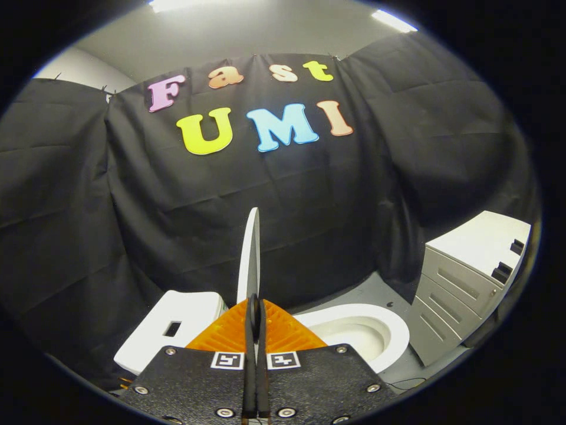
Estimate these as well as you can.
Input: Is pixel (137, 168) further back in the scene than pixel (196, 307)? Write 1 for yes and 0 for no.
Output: 1
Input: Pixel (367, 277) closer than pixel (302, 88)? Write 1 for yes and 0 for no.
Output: 0
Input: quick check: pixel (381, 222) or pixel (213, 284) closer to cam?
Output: Pixel (213, 284)
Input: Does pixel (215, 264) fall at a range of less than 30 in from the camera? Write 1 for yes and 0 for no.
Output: 0
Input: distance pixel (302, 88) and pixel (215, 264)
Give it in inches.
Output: 53.8 in
